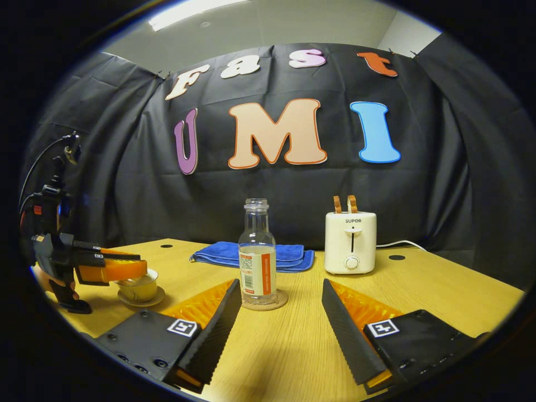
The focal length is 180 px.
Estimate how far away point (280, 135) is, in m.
0.609
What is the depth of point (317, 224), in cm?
61.5
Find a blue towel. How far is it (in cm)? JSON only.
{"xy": [293, 258], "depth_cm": 47.2}
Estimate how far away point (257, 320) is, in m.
0.211
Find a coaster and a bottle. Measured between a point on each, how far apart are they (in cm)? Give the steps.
Coaster: at (261, 307), depth ~ 24.2 cm
Bottle: at (256, 240), depth ~ 25.6 cm
Difference across the image ~ 12.8 cm
Depth difference = 25.6 - 24.2 = 1.4 cm
Distance = sqrt(difference across the image**2 + depth difference**2) = sqrt(12.8**2 + 1.4**2) = 12.9 cm
